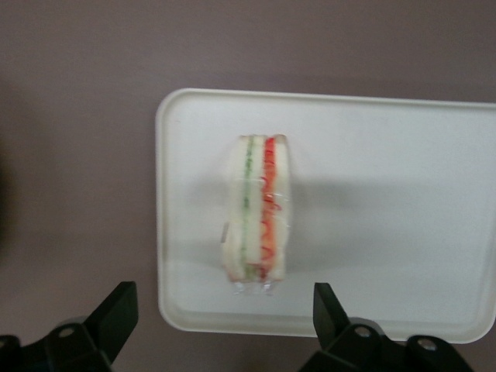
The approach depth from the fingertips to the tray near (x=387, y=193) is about 16 cm.
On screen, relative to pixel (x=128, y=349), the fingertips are higher.
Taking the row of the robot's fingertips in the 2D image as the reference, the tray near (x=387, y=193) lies above it.
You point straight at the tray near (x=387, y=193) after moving 16 cm right and 2 cm up.
